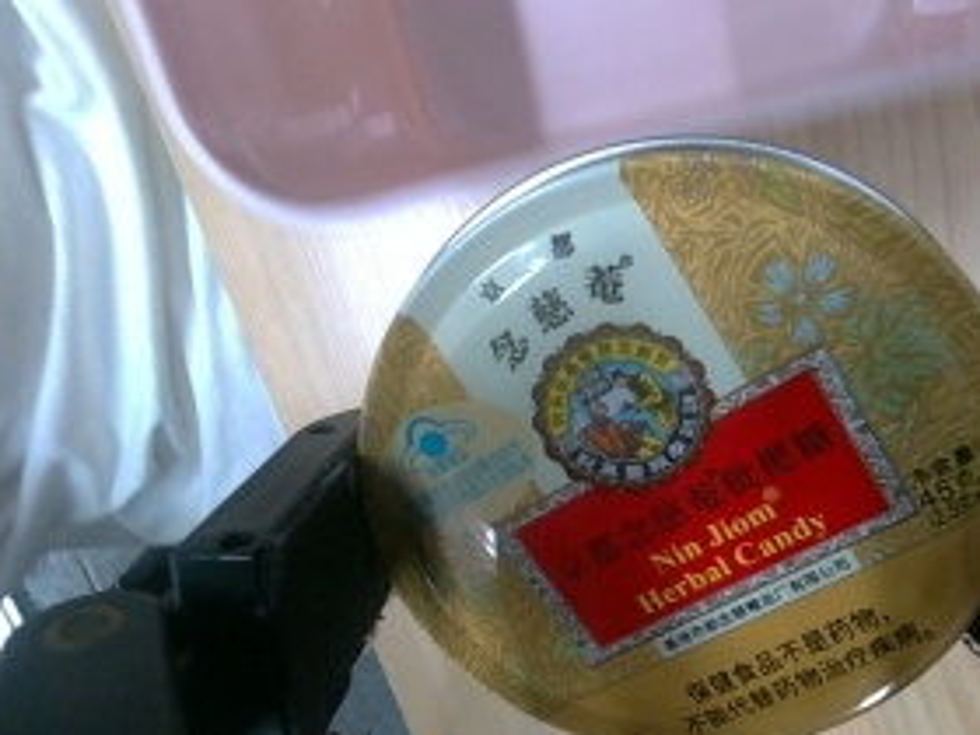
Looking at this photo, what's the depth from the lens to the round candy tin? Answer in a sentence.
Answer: The round candy tin sits about 7.7 centimetres away.
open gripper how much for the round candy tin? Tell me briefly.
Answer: Probably around 6.8 centimetres.
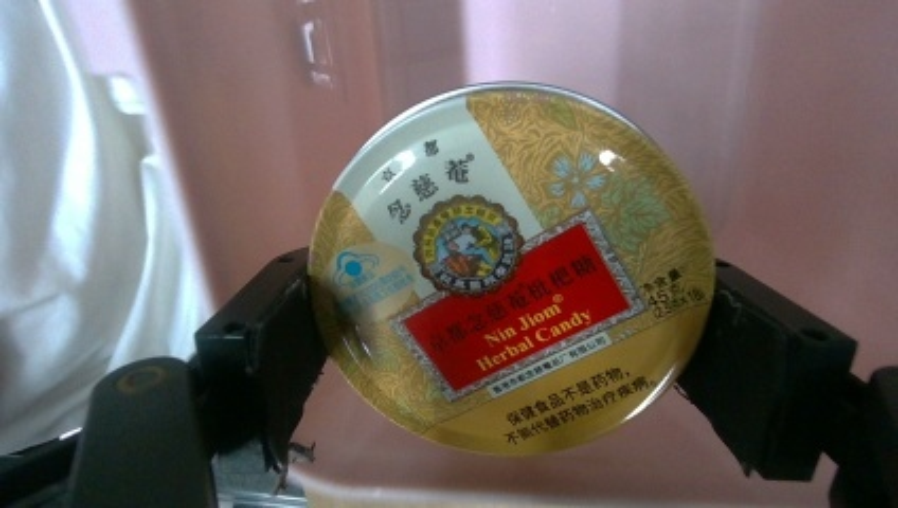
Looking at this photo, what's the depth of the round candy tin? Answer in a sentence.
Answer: The round candy tin sits about 7.8 centimetres away.
